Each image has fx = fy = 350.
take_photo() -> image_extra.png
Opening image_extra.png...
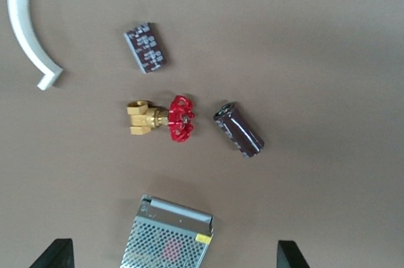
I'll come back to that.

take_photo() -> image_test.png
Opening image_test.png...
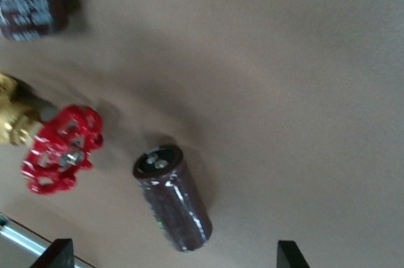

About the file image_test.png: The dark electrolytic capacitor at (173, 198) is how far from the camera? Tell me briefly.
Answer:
It's 18.5 cm away.
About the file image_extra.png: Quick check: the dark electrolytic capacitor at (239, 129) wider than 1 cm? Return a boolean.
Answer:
true
